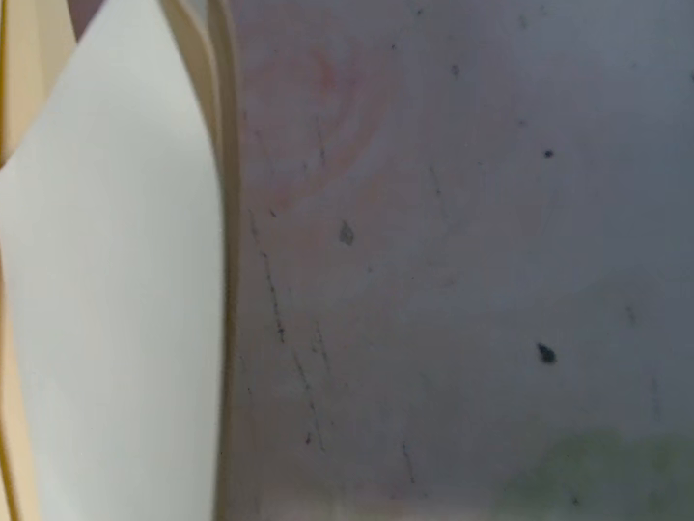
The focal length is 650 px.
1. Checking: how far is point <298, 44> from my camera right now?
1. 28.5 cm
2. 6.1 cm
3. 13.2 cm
3.
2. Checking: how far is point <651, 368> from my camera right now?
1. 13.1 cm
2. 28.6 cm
1.
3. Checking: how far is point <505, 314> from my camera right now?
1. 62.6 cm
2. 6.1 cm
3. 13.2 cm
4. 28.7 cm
3.
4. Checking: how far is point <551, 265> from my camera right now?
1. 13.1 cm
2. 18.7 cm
1.
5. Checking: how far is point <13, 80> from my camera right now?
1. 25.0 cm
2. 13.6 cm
2.
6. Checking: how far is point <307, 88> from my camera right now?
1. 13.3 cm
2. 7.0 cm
1.
